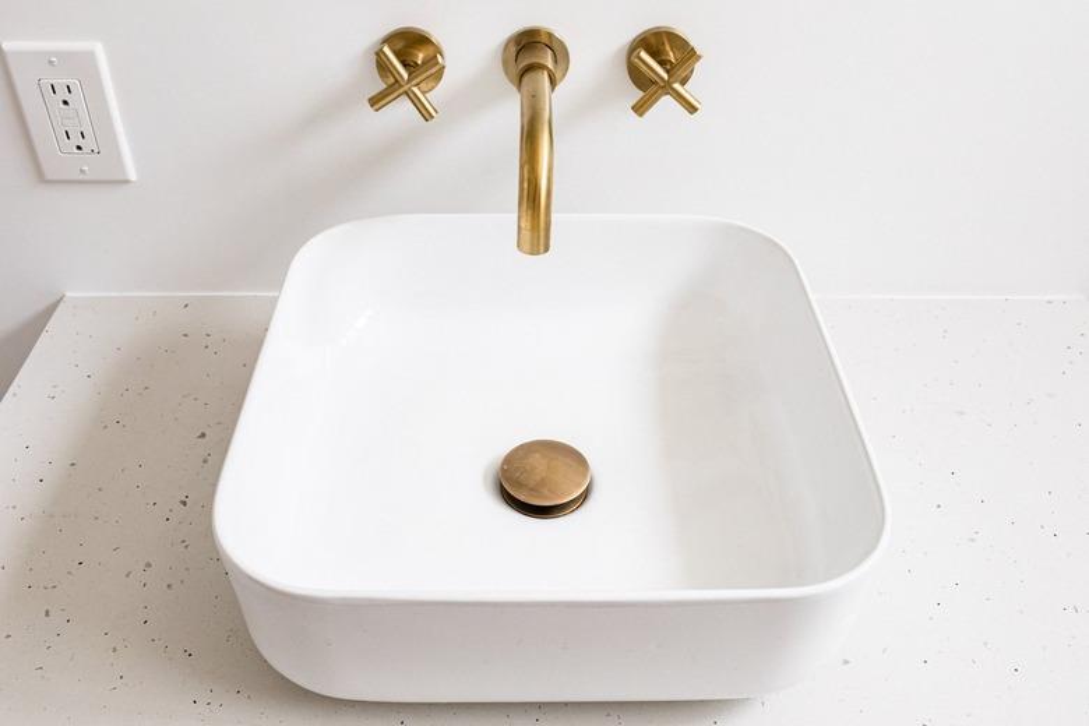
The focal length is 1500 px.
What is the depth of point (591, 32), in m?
1.119
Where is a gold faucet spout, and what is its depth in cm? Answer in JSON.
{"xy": [536, 134], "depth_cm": 102.0}
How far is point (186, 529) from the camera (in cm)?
105.1
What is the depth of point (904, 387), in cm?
118.5
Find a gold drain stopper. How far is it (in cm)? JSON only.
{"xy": [545, 478], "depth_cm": 103.8}
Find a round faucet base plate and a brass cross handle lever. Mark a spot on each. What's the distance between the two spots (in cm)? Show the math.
Round faucet base plate: at (528, 39), depth ~ 111.3 cm
Brass cross handle lever: at (409, 70), depth ~ 111.6 cm
Gap across the image ~ 9.1 cm
Depth gap = 111.6 - 111.3 = 0.3 cm
Straight-line distance = sqrt(gap across the image**2 + depth gap**2) = sqrt(9.1**2 + 0.3**2) = 9.1 cm
